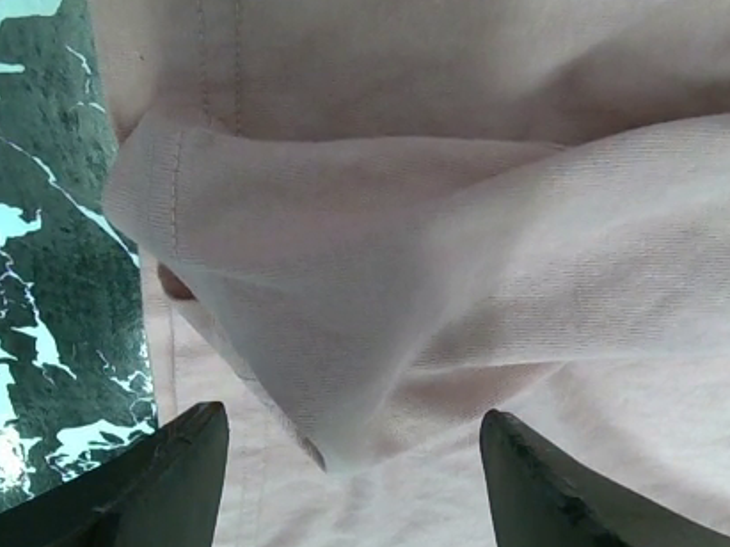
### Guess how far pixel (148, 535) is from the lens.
0.09 metres.

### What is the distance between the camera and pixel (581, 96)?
0.15 metres.

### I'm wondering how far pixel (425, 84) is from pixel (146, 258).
0.08 metres.

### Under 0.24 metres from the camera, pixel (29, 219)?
Yes.

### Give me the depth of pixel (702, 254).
0.15 metres.

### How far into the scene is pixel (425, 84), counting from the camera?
0.14 metres.

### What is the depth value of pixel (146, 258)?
0.17 metres.

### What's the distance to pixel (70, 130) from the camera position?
0.15 metres.

